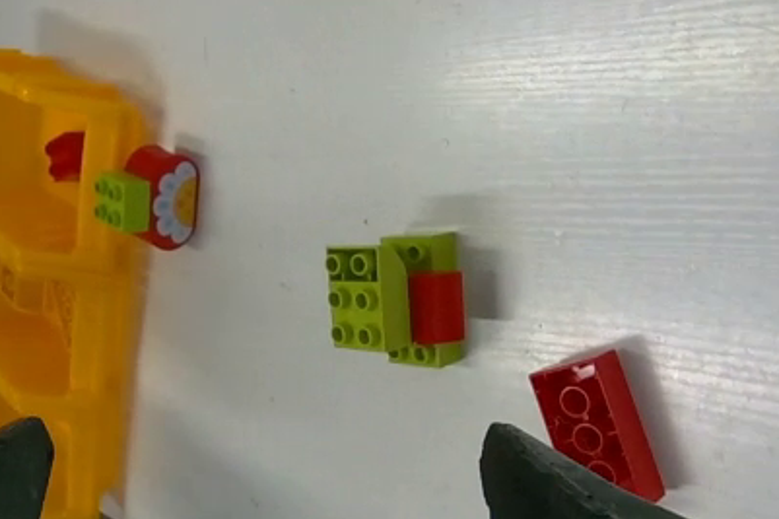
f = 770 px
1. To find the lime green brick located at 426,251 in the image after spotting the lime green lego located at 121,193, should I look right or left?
right
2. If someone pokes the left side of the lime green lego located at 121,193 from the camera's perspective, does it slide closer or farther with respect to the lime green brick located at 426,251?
closer
